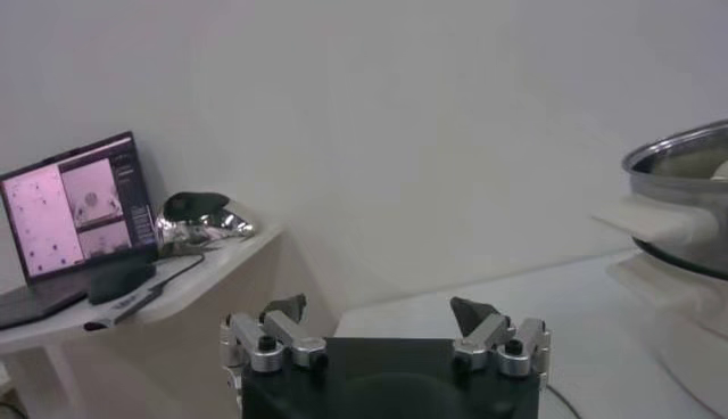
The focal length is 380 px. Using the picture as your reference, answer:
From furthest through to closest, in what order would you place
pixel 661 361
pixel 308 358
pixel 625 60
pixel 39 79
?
pixel 39 79 > pixel 625 60 > pixel 661 361 > pixel 308 358

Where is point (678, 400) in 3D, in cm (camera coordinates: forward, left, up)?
(35.3, -29.7, -17.9)

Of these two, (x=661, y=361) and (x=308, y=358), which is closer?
(x=308, y=358)

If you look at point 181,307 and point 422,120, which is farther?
point 422,120

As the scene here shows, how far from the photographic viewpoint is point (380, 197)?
709 millimetres

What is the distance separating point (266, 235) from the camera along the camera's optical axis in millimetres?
683

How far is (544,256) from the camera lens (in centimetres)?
68.5

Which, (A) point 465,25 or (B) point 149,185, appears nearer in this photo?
(A) point 465,25

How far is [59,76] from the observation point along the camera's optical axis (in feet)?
2.460

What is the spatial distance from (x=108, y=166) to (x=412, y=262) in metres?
0.632

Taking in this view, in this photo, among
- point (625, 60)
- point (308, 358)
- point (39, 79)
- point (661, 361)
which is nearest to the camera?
point (308, 358)

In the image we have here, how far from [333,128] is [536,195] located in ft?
1.265

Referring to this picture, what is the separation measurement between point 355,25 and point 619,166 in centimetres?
51.5

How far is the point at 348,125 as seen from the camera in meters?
0.689

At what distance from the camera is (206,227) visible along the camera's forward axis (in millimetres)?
688

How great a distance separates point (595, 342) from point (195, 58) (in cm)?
79.2

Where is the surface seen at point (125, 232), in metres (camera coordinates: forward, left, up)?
(0.744, 0.482, -0.043)

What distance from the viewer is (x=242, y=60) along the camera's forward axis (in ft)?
2.261

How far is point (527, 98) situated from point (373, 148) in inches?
10.93

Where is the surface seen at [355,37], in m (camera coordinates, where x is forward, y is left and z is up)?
(0.653, 0.018, 0.304)

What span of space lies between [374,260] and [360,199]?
12.3cm

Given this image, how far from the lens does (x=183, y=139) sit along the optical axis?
740 mm

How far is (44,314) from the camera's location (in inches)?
20.22
